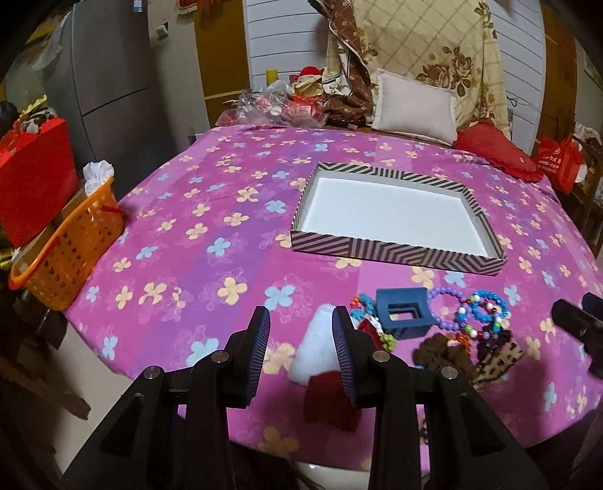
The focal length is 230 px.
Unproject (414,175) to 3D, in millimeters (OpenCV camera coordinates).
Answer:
(232, -161, 419)

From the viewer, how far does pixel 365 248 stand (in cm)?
29.3

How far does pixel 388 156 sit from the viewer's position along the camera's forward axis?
1.849ft

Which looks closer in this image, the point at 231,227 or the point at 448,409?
the point at 448,409

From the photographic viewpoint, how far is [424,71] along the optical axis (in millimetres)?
752

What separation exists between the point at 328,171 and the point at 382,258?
0.810 ft

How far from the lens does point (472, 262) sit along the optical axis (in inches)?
10.29

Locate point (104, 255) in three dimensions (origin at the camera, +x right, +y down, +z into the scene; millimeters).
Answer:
(-402, 5, 344)

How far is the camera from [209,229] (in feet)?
1.234

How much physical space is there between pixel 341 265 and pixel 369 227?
92 millimetres

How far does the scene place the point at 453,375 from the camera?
0.197 ft

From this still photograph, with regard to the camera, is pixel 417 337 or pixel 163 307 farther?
pixel 163 307

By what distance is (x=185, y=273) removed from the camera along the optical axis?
309 millimetres

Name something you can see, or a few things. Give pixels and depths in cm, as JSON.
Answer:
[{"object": "striped tray", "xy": [396, 252], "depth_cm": 28.5}, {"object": "pink floral cloth", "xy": [196, 241], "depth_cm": 35.7}]

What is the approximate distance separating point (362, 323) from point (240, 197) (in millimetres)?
340

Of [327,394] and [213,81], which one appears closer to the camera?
[327,394]

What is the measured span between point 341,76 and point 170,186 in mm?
904

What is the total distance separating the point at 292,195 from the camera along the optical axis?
430mm
